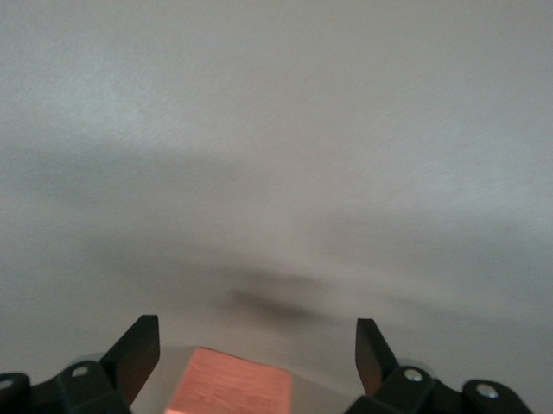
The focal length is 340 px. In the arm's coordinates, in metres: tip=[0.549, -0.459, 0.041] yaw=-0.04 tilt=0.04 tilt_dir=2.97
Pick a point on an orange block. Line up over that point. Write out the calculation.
Orange block: at (229, 392)
Spot straight below the gripper: (265, 303)
Offset right in the picture ≈ -0.018 m
Offset up in the picture ≈ -0.041 m
Picture right, in the arm's axes = (cos(yaw), sin(yaw)) = (cos(-0.04), sin(-0.04)) = (0.999, -0.040)
Picture up, in the arm's axes = (-sin(yaw), cos(yaw)) = (0.040, 0.999)
Move = offset right × picture right + offset up × picture up = -0.018 × (0.999, -0.040) + (-0.041) × (0.040, 0.999) = (-0.020, -0.040) m
Goal = tip + move = (0.549, -0.459) + (-0.020, -0.040) = (0.529, -0.499) m
Distance to move = √((-0.020)² + (-0.040)²) = 0.045 m
Lined up to begin with (within 0.02 m)? 0.045 ≥ 0.02, so no
